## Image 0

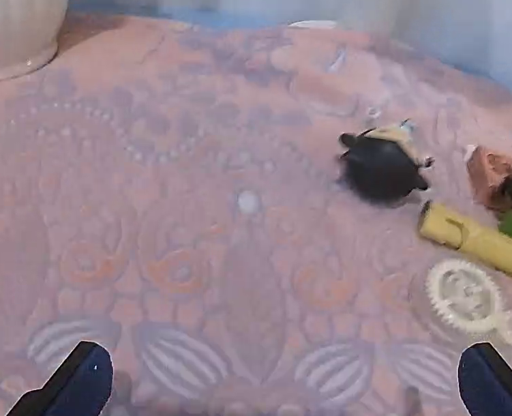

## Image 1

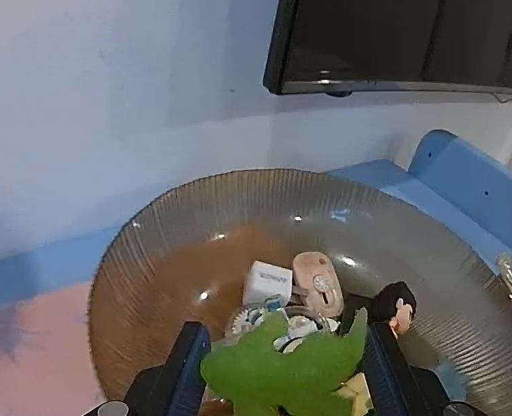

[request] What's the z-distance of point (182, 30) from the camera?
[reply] 0.299 m
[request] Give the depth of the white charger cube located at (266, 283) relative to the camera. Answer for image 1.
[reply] 0.285 m
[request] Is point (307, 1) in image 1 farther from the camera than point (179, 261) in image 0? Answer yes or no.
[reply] yes
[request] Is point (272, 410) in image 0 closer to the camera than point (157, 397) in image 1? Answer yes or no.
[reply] no
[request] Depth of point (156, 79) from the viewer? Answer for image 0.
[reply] 0.259 m
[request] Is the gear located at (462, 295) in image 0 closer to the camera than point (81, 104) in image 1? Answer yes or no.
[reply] yes
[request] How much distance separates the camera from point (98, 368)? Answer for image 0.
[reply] 0.097 m
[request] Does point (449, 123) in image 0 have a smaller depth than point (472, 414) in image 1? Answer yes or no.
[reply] no
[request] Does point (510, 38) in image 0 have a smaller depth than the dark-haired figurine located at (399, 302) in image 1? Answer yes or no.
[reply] no
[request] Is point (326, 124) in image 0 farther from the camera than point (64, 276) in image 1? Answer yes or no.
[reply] no
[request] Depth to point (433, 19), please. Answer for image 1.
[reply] 0.290 m
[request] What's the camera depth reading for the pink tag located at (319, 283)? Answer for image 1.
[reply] 0.311 m
